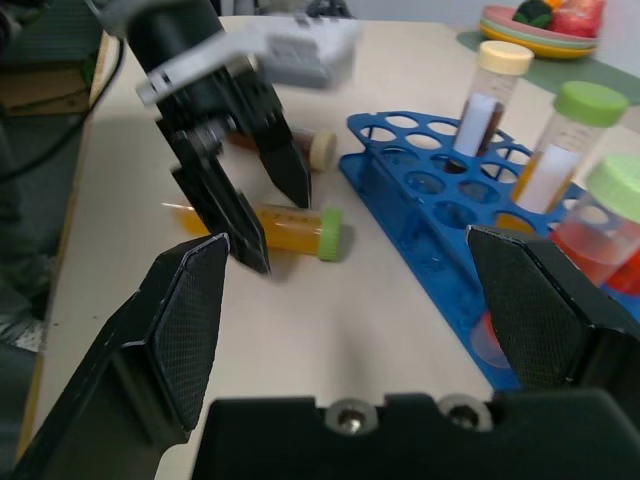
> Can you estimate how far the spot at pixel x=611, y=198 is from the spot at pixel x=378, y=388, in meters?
About 0.128 m.
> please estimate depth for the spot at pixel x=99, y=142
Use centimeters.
Looks like 33.2 cm.
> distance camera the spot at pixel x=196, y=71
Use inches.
I'd say 7.3 in.
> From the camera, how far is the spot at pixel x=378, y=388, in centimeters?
Its depth is about 19.5 cm.
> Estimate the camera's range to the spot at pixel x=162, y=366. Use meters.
Around 0.064 m.
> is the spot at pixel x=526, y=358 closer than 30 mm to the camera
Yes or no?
no
